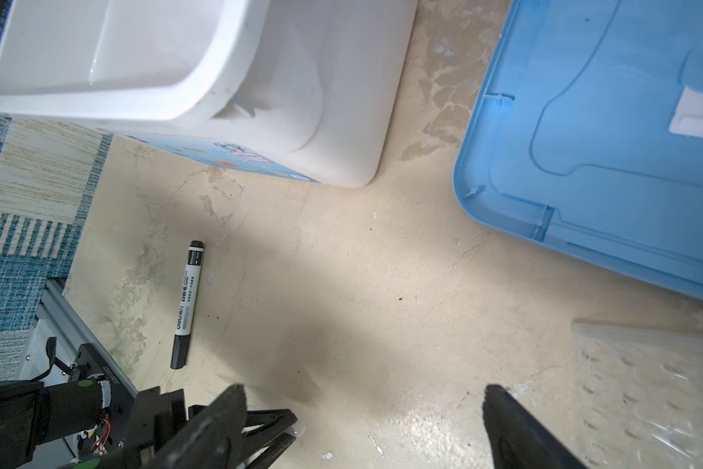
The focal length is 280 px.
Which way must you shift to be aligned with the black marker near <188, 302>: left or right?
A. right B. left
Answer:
B
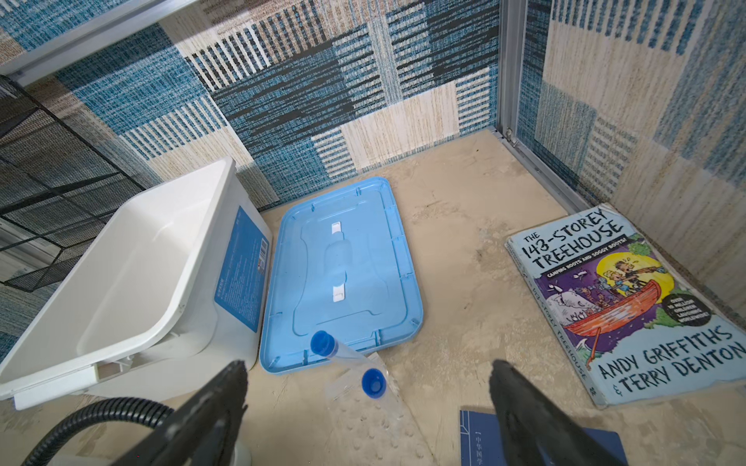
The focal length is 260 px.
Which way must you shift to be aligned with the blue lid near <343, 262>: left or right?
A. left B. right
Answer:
A
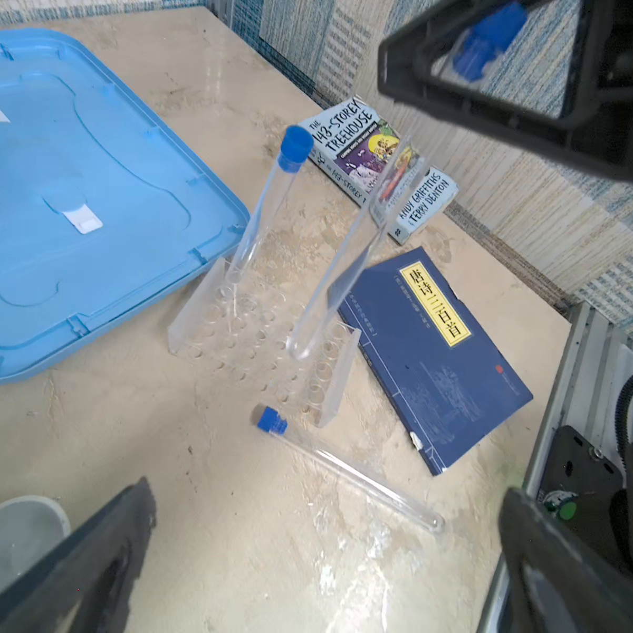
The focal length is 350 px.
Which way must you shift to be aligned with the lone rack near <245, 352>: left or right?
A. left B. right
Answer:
A
